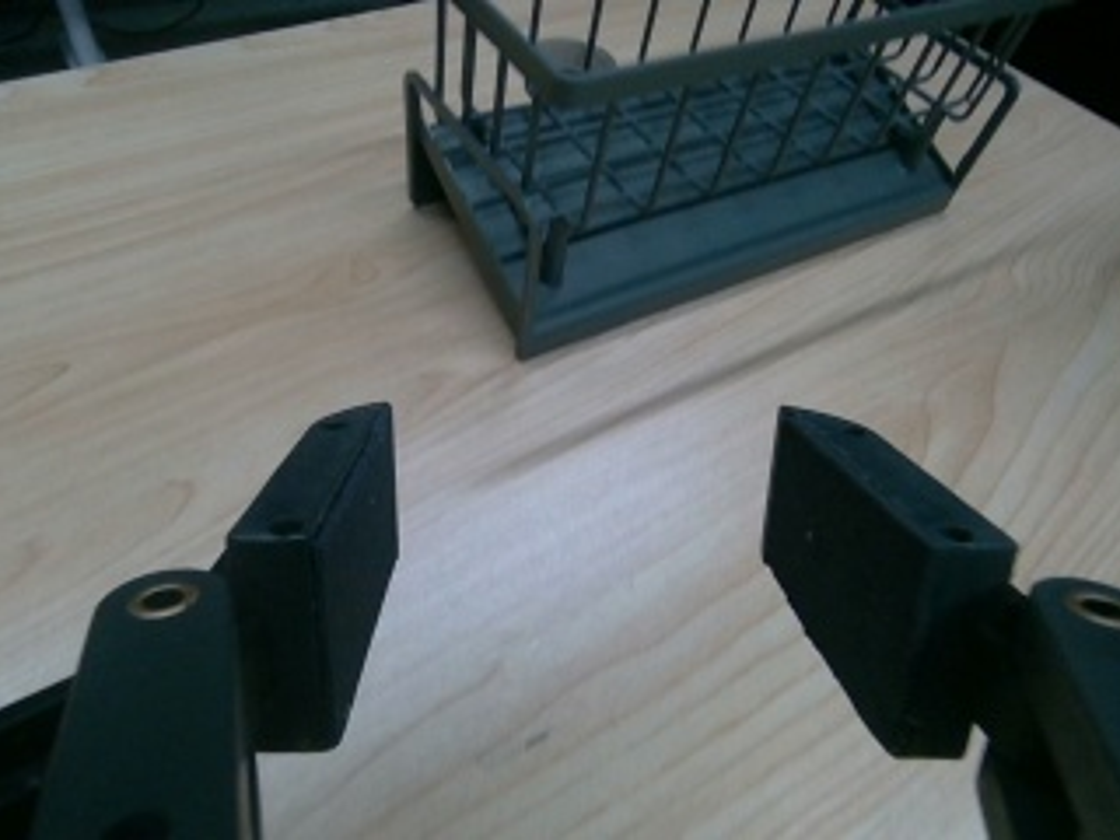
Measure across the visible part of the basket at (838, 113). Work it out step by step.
Real span ≈ 24.6 cm
Edge pixels: (411, 178), (964, 178)
Span in the image = 964 − 411 = 553 px
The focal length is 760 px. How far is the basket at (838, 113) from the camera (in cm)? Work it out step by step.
Depth = focal length × real span ÷ span in the image = 760 × 24.6 ÷ 553 = 33.8 cm
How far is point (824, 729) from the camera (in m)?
0.20
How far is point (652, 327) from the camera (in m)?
0.28
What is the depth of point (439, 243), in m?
0.30
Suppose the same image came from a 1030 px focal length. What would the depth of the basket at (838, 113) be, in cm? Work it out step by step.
Depth = focal length × real span ÷ span in the image = 1030 × 24.6 ÷ 553 = 45.8 cm
